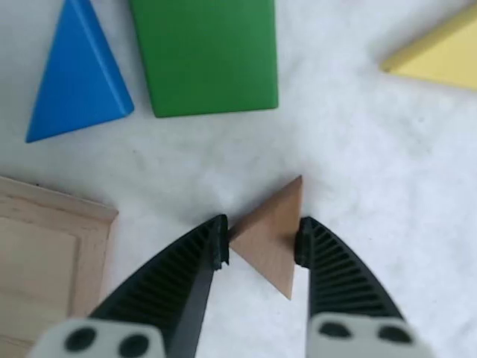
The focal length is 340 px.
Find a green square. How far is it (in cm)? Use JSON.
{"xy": [209, 50], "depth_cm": 9.0}
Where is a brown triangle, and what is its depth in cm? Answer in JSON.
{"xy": [262, 236], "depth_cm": 11.7}
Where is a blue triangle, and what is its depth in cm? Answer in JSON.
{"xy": [83, 93], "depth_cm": 9.5}
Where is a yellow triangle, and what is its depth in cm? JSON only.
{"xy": [443, 57], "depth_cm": 8.9}
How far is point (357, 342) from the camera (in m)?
0.070
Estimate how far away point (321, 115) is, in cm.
10.5
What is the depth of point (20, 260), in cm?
13.5
